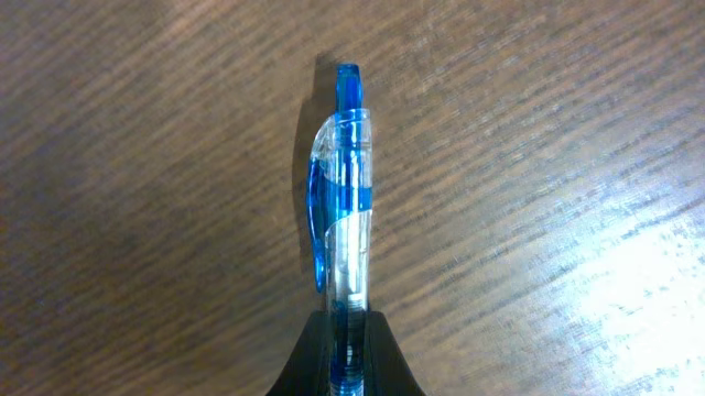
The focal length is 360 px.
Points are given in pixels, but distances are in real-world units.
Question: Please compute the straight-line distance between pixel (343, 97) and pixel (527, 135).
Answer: 4.6cm

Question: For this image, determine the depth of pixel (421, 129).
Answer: 8.8cm

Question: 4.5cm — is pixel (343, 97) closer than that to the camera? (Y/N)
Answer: N

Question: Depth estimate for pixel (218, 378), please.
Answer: 10.3cm

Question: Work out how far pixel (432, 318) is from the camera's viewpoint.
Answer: 9.7cm

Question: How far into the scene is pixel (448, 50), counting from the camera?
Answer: 8.5cm

